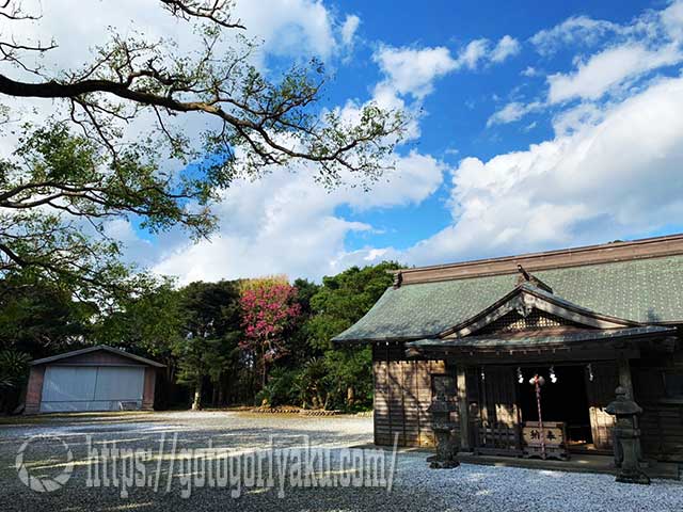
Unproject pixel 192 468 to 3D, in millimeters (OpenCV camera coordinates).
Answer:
(-2974, 4253, 9203)

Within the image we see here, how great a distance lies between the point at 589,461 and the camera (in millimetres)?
9430

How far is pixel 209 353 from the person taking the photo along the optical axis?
28609 mm

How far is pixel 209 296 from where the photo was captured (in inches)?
1245

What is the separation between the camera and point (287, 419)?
21406 mm

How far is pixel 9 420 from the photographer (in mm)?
21422

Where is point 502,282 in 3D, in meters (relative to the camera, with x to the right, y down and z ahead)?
(4.83, 0.79, 13.86)

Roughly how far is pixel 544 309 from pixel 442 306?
12.9 ft

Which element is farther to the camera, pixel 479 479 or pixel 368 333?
pixel 368 333

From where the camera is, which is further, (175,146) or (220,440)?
(220,440)

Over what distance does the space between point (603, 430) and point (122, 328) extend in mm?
10373

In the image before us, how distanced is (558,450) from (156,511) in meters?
7.90

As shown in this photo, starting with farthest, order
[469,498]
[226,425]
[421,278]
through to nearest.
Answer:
[226,425], [421,278], [469,498]

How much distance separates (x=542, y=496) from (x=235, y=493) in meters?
4.71

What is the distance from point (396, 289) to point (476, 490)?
876 centimetres

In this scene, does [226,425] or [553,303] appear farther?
[226,425]

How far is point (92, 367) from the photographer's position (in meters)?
27.5

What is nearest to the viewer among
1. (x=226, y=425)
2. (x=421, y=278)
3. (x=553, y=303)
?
(x=553, y=303)

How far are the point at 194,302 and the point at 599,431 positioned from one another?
26.0m

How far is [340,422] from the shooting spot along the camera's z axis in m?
19.5

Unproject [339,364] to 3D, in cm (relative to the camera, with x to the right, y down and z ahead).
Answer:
(-8, 543, 2309)

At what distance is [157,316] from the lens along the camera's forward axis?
9.22 m

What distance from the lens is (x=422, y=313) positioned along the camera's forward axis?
13414 millimetres
